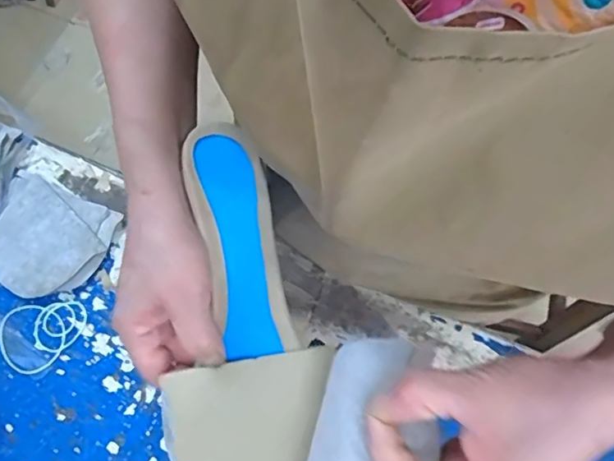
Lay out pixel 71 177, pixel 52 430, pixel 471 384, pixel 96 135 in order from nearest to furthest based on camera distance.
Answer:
pixel 471 384, pixel 52 430, pixel 71 177, pixel 96 135

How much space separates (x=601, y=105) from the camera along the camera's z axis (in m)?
0.18

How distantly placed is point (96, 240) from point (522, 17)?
0.46m

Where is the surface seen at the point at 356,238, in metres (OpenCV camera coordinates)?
(0.022, 0.005, 0.264)

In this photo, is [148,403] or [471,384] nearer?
[471,384]

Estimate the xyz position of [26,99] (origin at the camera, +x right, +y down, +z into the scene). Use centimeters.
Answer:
(-72.5, -33.6, 133.1)

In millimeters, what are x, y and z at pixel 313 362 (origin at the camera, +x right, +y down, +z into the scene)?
(3, 86, 348)

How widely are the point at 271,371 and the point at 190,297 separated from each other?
0.237 ft

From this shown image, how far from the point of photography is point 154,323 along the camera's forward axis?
0.32m

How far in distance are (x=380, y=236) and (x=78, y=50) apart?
1.50 metres

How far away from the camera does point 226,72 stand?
265mm

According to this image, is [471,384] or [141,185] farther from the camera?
[141,185]

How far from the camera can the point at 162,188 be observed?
1.018ft

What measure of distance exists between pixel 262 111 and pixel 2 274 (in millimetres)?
397

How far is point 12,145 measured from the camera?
1.868ft

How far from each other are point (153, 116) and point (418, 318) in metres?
0.34

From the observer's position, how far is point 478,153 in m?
0.20

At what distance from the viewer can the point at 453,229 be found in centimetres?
23.0

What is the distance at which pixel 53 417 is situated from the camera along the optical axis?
48.0cm

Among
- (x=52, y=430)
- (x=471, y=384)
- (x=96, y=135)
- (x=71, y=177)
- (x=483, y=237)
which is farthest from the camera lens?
(x=96, y=135)

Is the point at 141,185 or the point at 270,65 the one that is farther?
the point at 141,185

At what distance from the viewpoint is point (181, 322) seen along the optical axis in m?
0.30

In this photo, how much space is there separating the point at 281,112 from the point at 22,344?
15.99 inches
